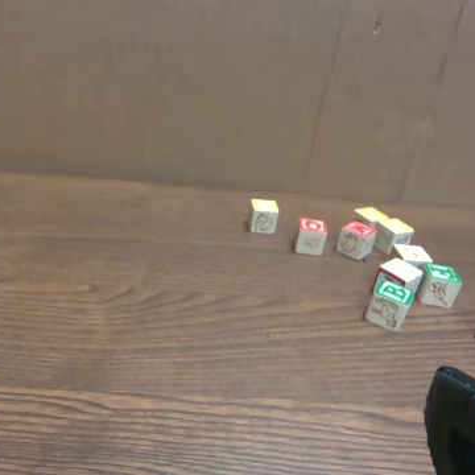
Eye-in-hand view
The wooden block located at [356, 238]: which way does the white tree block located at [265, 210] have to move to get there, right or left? right
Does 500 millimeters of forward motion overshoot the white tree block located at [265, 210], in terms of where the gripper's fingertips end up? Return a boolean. true
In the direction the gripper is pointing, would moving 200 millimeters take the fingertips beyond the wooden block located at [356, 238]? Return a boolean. false
